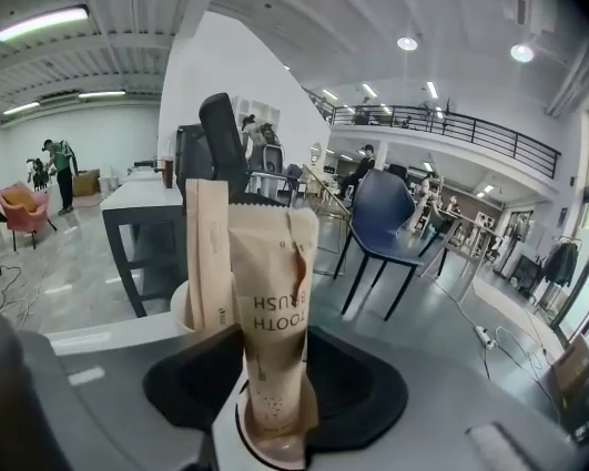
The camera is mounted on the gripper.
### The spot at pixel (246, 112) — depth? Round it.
267 cm

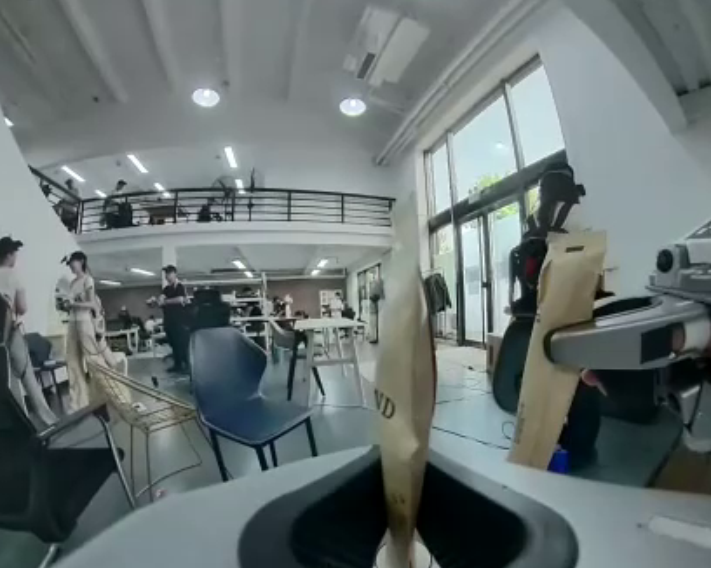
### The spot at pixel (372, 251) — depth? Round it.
692 cm

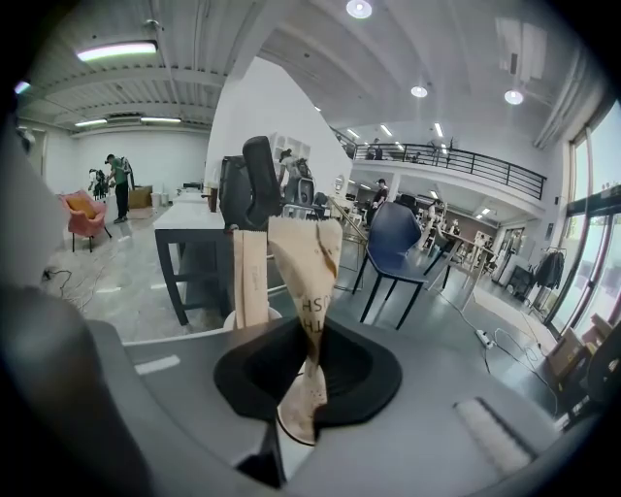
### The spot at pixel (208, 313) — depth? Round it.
98 cm

